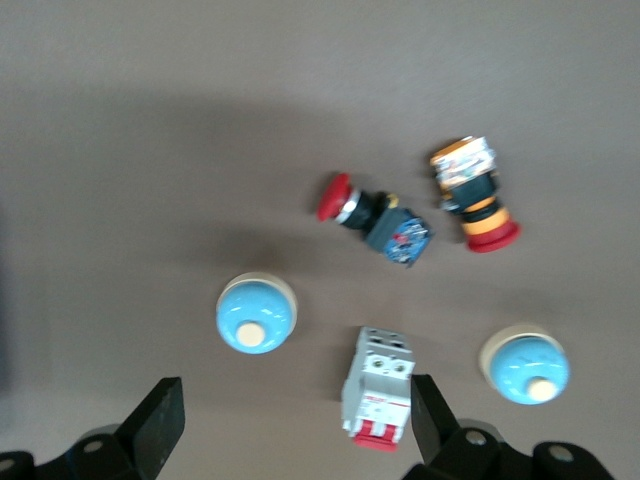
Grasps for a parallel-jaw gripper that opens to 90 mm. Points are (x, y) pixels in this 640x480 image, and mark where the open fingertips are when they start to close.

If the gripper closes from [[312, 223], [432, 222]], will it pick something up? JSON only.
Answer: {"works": true}

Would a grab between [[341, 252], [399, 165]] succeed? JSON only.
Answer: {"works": true}

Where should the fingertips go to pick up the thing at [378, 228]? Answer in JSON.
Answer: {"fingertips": [[354, 246], [395, 179]]}

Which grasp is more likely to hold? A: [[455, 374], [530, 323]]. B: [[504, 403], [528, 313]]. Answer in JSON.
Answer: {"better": "B", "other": "slips"}

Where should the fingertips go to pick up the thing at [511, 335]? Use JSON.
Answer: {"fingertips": [[477, 385], [566, 333]]}

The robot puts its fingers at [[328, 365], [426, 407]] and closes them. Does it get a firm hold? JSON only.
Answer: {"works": true}

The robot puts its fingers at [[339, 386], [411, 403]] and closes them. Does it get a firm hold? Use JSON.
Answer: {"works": true}

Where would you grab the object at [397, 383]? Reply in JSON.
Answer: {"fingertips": [[340, 383], [412, 398]]}

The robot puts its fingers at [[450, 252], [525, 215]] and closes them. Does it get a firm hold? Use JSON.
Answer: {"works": true}

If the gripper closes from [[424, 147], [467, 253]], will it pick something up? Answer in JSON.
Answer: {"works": true}

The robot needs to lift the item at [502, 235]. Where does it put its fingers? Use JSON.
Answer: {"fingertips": [[444, 132], [522, 218]]}

